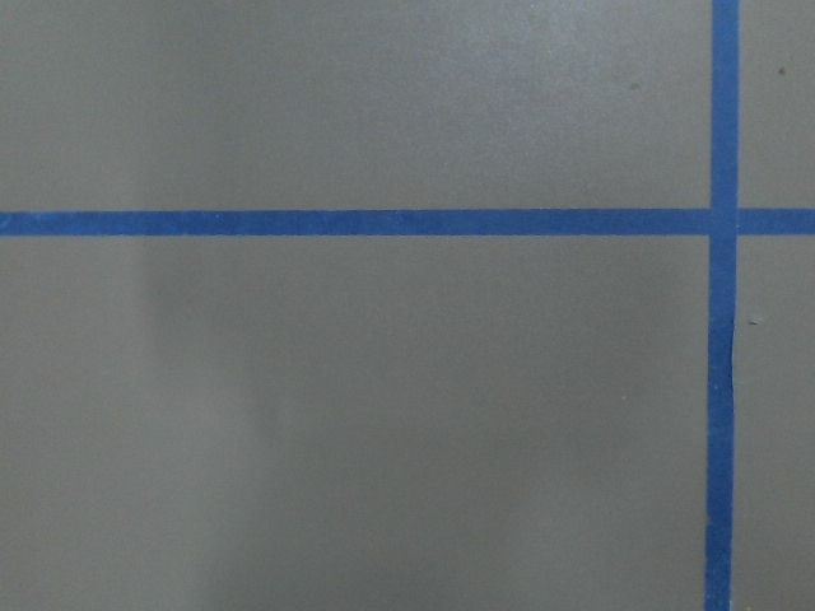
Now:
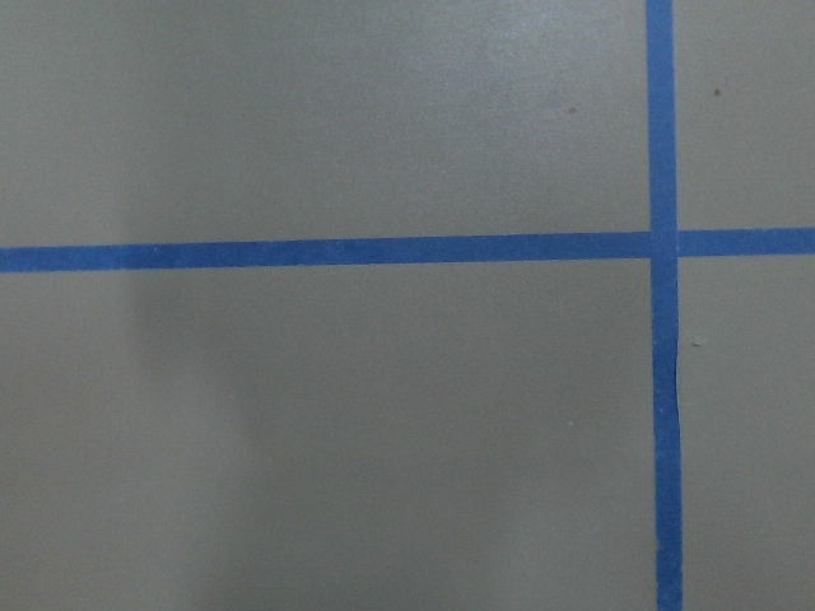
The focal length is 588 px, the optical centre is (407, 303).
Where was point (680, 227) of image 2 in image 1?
[740, 204]
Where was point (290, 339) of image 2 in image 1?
[347, 307]
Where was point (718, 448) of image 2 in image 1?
[772, 427]
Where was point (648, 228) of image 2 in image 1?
[708, 205]
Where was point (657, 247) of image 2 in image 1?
[717, 224]
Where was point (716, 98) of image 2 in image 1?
[780, 77]
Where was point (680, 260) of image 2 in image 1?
[739, 238]
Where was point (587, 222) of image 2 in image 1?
[647, 197]
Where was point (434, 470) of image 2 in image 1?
[487, 440]
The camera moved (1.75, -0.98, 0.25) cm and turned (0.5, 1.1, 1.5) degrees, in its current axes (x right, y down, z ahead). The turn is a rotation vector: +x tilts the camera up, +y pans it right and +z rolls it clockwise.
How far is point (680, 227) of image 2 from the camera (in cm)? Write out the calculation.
In image 1: (740, 204)
Lens distortion: small
Corrected for the turn = (740, 204) rotated by (-0.5, -1.1, -1.5) degrees = (722, 202)
Shift in x = 722 − 680 = 42 px
Pixels from centre = 722 − 407 = 315 px
Depth = (focal length × move right − pixels from centre × move ahead) ÷ shift = (588 × 1.75 − 315 × 0.25) ÷ 42 = (1029 − 78.75) ÷ 42 = 950.25 ÷ 42 = 22.6 cm
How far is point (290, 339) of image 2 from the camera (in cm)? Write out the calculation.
In image 1: (347, 307)
Lens distortion: small
Corrected for the turn = (347, 307) rotated by (-0.5, -1.1, -1.5) degrees = (336, 314)
Shift in x = 336 − 290 = 46 px
Pixels from centre = 336 − 407 = -71 px
Depth = (focal length × move right − pixels from centre × move ahead) ÷ shift = (588 × 1.75 − (-71) × 0.25) ÷ 46 = (1029 − (-17.75)) ÷ 46 = 1046.75 ÷ 46 = 22.8 cm
